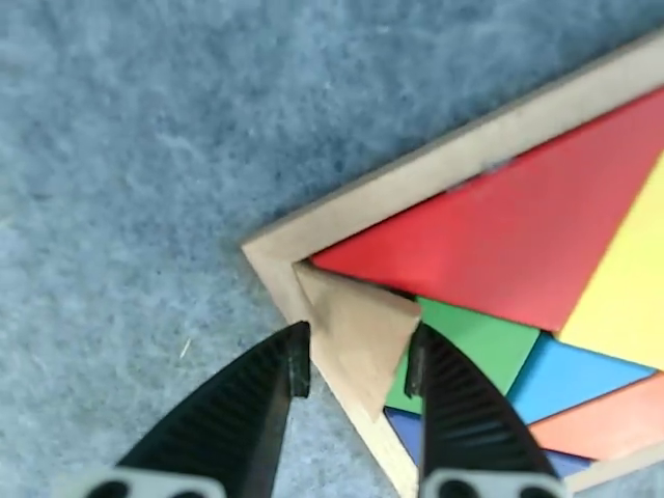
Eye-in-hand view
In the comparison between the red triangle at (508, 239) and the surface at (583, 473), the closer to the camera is the red triangle at (508, 239).
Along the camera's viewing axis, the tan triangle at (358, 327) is twelve centimetres out.
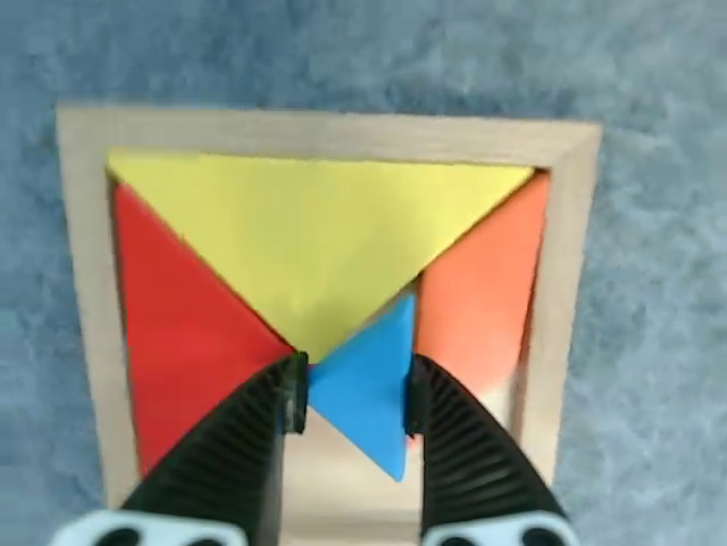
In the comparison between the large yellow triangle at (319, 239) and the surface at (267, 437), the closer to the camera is the surface at (267, 437).
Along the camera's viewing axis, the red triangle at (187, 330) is thirteen centimetres out.
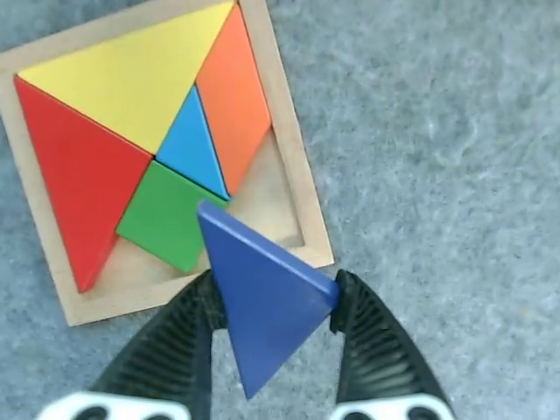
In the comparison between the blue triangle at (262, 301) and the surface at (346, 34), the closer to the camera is the blue triangle at (262, 301).
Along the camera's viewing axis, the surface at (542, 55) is fifteen centimetres out.
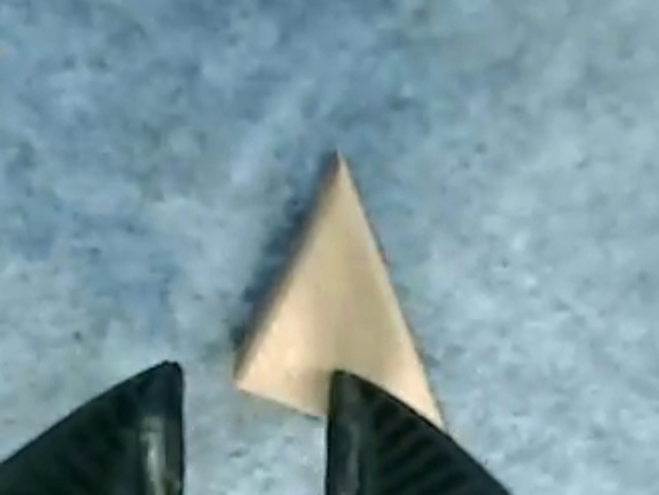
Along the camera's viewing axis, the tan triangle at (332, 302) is twelve centimetres out.
